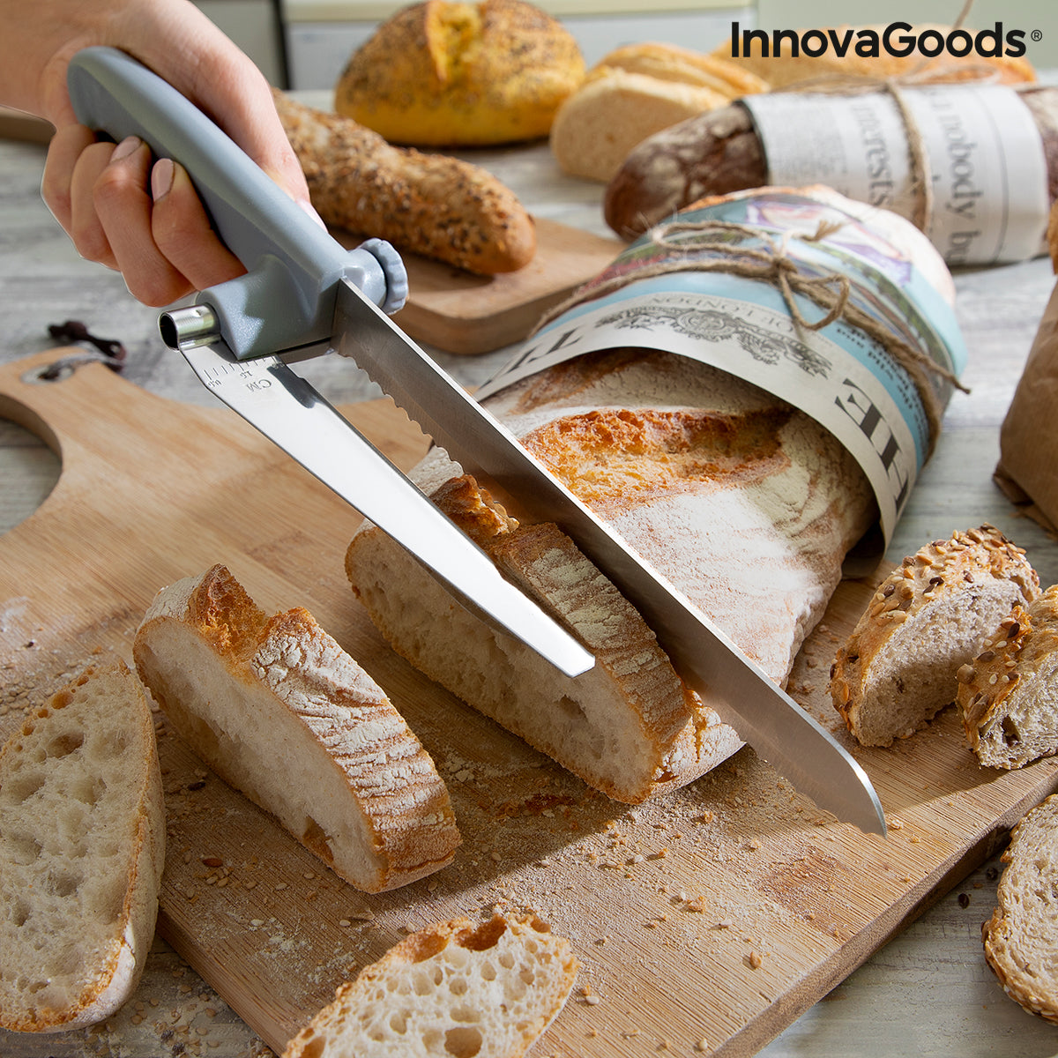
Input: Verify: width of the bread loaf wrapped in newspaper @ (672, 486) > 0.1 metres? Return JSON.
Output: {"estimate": true}
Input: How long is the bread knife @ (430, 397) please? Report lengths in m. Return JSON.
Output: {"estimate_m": 0.325}
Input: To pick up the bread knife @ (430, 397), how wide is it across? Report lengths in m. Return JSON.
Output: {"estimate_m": 0.046}
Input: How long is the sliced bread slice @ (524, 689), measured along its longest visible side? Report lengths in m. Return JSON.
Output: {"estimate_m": 0.125}
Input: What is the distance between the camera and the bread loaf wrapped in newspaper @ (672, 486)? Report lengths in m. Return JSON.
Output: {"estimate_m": 0.525}
